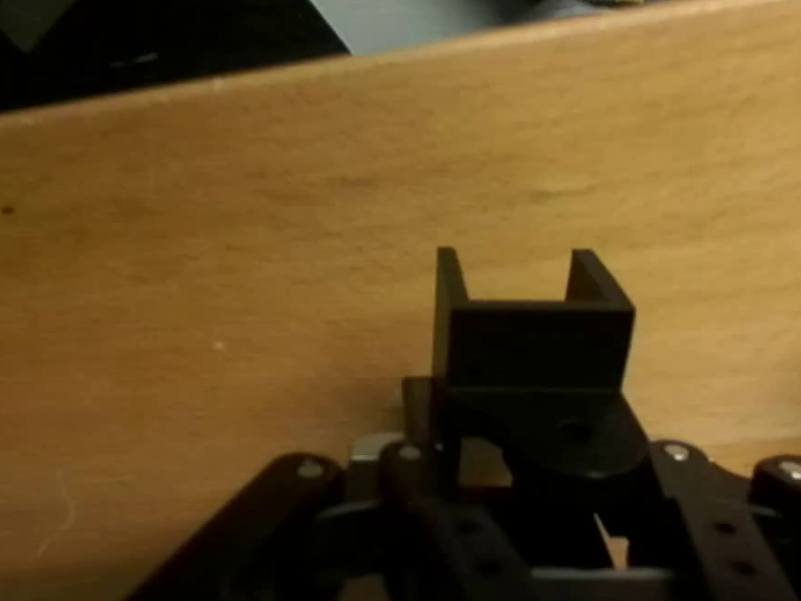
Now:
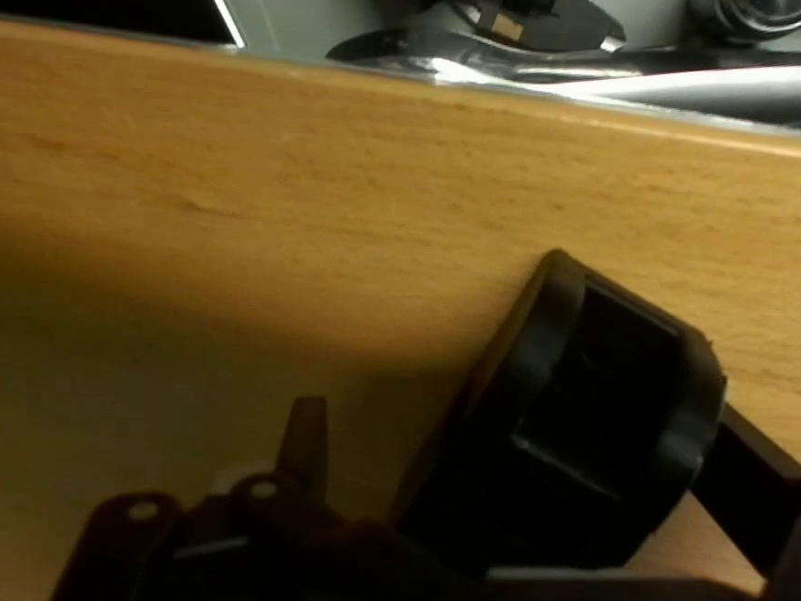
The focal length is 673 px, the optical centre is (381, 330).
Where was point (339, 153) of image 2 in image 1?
[708, 81]
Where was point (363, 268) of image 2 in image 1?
[750, 197]
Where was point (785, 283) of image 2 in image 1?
out of view
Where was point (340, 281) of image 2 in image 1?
[726, 219]
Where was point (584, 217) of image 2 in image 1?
out of view
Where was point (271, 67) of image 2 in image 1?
[615, 15]
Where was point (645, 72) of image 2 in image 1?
out of view
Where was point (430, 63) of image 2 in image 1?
hidden
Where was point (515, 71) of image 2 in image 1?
hidden
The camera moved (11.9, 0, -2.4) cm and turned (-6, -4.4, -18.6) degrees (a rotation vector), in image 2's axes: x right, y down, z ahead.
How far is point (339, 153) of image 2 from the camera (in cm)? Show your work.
Same point in image 1: (708, 81)
Lens distortion: small
Corrected for the turn = (708, 81) rotated by (6, 4.4, 18.6) degrees = (869, 124)
Parallax in x = 869 - 339 = 530 px
Pixels from centre = 869 - 381 = 488 px
Depth = (focal length * move right - pixels from centre * move ahead) / parallax = (673 * 11.9 - 488 * (-2.4)) / 530 = (8008.7 - (-1171.2)) / 530 = 9179.9 / 530 = 17.3 cm
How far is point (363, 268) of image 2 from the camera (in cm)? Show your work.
Same point in image 1: (750, 197)
Lens distortion: small
Corrected for the turn = (750, 197) rotated by (6, 4.4, 18.6) degrees = (864, 258)
Parallax in x = 864 - 363 = 501 px
Pixels from centre = 864 - 381 = 483 px
Depth = (focal length * move right - pixels from centre * move ahead) / parallax = (673 * 11.9 - 483 * (-2.4)) / 501 = (8008.7 - (-1159.2)) / 501 = 9167.9 / 501 = 18.3 cm
